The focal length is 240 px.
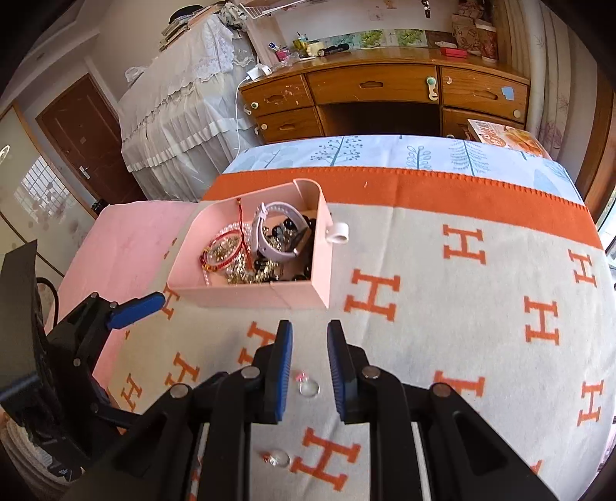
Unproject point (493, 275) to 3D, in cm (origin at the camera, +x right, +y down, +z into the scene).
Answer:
(17.3, 0.9, 17.1)

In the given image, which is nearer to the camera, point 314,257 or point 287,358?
point 287,358

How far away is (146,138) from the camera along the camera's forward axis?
1.194m

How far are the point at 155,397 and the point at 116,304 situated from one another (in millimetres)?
142

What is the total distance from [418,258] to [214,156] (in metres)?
1.293

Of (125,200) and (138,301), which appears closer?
(138,301)

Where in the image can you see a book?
(508, 139)

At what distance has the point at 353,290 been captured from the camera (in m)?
0.212

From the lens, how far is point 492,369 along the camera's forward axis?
0.431 feet

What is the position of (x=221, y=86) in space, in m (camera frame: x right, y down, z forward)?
(-0.433, -0.885, 0.857)

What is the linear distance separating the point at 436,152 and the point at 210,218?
0.342 metres

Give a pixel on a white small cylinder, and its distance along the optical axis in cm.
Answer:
[339, 233], 21.4 cm

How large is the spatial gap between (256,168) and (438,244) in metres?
0.334

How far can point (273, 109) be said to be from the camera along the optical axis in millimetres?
881

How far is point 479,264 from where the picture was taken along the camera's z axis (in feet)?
0.595

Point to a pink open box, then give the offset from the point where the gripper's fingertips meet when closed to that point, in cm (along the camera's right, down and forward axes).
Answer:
(246, 293), offset (-5.7, -1.2, 7.5)

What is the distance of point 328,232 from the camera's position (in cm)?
22.1

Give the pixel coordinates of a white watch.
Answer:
(269, 231)

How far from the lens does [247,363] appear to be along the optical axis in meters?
0.204

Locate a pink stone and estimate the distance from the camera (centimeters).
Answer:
[308,385], 17.7 centimeters

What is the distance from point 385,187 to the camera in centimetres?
27.0

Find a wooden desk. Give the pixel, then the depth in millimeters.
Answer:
(385, 93), 646 millimeters

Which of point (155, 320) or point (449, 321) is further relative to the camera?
point (155, 320)
